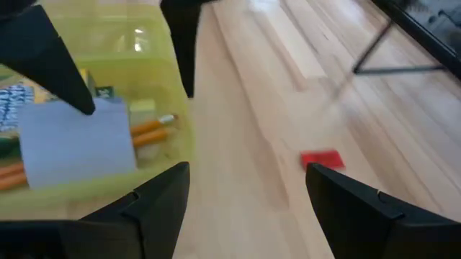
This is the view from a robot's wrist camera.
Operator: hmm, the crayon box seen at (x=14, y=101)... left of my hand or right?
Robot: left
